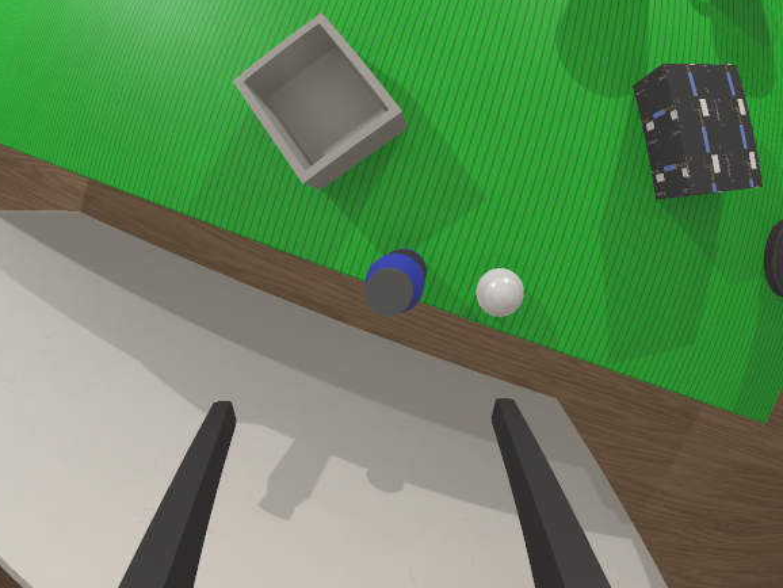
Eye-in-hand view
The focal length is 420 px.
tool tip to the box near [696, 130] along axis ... 0.212 m
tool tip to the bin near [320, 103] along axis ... 0.341 m
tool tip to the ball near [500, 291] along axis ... 0.217 m
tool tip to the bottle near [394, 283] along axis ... 0.154 m
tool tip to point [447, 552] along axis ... 0.143 m
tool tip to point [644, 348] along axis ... 0.207 m
